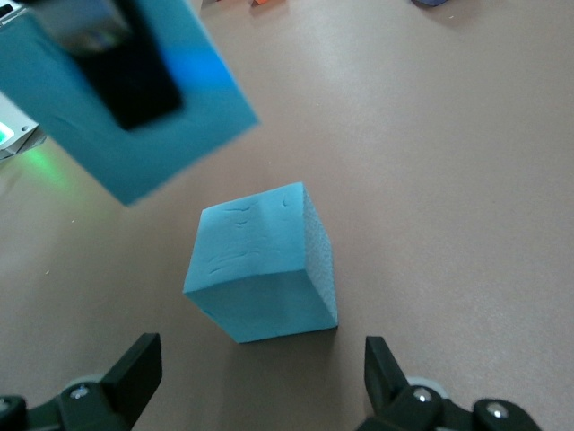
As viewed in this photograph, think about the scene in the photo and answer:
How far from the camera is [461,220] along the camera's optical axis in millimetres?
209

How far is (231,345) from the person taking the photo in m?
0.208

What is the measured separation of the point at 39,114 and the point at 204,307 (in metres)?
0.110

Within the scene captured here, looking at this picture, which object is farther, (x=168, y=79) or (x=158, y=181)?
(x=158, y=181)

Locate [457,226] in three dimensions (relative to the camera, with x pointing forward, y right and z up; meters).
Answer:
(0.207, 0.101, -0.006)

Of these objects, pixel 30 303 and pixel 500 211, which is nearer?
pixel 500 211

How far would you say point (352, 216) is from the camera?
0.241m

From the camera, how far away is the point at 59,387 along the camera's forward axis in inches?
9.10

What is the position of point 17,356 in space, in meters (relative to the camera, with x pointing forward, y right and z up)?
(0.265, -0.209, -0.108)

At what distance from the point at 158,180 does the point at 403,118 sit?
214 mm

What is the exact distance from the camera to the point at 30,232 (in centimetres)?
39.1

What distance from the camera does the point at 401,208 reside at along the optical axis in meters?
0.230

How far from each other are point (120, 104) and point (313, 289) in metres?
0.116

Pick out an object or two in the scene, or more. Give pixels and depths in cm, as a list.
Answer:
- held block [134, 162]: 15.4 cm

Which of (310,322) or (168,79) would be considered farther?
(310,322)

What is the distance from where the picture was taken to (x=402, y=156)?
26.2 cm

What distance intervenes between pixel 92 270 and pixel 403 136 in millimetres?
288

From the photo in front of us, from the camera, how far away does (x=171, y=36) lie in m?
0.130
